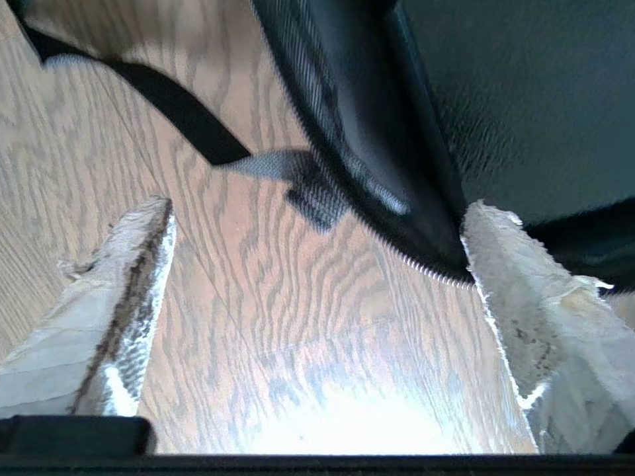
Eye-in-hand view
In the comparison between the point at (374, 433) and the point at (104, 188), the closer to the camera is the point at (104, 188).
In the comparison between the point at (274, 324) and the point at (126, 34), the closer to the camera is the point at (126, 34).
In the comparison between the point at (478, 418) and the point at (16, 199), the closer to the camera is the point at (16, 199).
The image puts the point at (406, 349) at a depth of 14.1 inches.
